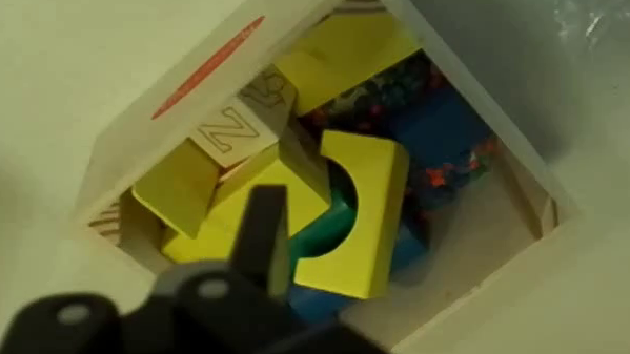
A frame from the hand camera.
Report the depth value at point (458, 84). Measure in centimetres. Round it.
Around 25 cm
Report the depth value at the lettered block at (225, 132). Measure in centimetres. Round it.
Around 28 cm
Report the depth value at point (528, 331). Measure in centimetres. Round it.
Around 40 cm
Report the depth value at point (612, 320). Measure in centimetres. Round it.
Around 40 cm
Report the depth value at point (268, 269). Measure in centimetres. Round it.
Around 13 cm
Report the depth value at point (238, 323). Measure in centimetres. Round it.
Around 11 cm
